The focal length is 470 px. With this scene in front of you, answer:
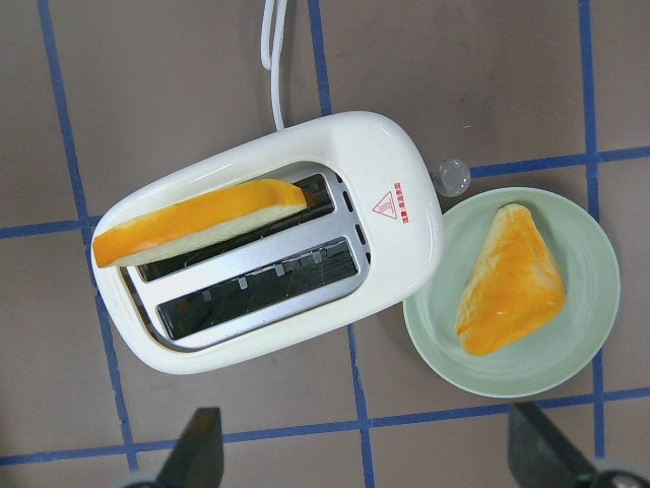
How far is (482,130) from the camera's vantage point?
43.4 centimetres

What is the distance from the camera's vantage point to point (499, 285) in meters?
0.408

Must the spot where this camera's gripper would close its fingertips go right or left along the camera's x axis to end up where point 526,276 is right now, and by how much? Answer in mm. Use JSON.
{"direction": "right", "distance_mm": 159}

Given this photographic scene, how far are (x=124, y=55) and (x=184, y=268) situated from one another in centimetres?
24.6

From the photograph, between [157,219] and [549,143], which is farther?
[549,143]

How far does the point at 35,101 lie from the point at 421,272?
15.37 inches

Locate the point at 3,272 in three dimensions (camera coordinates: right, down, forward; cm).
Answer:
(-32.2, 2.9, 46.8)

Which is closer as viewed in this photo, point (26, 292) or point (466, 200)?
point (466, 200)

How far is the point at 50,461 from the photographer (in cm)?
50.3

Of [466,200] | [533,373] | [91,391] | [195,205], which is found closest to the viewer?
[195,205]

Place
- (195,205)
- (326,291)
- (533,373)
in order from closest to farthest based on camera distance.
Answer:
1. (195,205)
2. (326,291)
3. (533,373)

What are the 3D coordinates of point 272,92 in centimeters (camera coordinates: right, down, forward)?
(-4.8, -13.3, 41.5)

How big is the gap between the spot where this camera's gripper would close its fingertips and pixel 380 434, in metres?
0.357

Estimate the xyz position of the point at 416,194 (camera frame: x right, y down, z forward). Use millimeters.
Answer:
(54, -30, 284)

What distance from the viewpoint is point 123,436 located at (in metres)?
0.494

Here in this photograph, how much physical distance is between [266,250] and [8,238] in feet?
1.051

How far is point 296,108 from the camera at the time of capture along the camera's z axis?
43.4 cm

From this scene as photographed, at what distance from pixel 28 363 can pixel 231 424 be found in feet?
0.713

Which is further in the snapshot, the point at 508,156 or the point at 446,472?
the point at 446,472

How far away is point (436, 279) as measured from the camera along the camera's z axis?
45.3cm

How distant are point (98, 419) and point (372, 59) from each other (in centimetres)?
45.2

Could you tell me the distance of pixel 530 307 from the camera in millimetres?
409

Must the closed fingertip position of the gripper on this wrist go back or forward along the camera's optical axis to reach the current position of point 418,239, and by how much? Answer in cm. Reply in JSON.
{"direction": "forward", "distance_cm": 12.9}

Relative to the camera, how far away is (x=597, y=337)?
442 mm

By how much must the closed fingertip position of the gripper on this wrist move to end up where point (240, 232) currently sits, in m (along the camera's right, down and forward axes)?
(-0.063, -0.065, 0.119)

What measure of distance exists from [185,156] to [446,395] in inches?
13.69

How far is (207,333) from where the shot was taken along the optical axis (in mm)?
306
